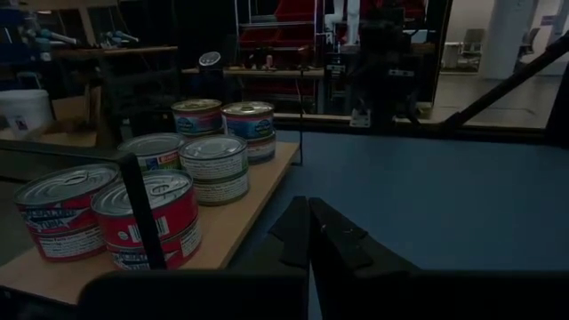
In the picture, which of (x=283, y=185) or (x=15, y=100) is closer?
(x=283, y=185)

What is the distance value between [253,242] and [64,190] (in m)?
0.20

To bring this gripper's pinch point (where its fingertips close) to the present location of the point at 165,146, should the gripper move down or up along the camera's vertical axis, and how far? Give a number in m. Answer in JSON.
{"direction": "up", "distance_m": 0.040}

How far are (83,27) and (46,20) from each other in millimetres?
366

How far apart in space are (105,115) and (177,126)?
2.83m

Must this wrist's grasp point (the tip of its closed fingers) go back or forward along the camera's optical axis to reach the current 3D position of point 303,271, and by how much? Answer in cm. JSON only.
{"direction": "back", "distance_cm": 5.2}

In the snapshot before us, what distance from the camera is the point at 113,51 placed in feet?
10.60

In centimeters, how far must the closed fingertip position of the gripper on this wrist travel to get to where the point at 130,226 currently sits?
18.1

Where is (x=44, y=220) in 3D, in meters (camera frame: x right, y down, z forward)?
(-0.208, 0.049, 0.244)

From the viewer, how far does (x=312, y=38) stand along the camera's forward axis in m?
3.48

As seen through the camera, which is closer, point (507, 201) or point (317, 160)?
point (507, 201)

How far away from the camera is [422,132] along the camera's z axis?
2.267 ft

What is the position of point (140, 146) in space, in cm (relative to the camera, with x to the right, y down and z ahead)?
(-18.8, -2.1, 36.7)

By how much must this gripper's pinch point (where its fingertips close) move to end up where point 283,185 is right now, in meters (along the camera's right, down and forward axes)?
(-0.016, 0.019, 0.375)

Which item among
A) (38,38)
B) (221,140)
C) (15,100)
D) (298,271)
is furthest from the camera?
(38,38)

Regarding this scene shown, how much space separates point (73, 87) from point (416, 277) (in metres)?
3.99

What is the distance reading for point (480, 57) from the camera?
159.23 inches

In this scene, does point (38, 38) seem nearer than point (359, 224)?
No

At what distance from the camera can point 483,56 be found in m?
4.01

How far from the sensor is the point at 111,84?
3017 millimetres

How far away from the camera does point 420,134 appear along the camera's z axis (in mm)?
693

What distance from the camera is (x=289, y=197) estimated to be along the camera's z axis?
1.467ft

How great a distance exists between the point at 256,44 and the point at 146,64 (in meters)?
1.45

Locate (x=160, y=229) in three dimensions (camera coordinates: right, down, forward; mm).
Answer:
(-104, 55, 236)

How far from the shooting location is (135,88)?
10.838 feet

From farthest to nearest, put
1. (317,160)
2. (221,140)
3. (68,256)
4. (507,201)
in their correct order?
1. (317,160)
2. (507,201)
3. (221,140)
4. (68,256)

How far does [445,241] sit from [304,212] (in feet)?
1.06
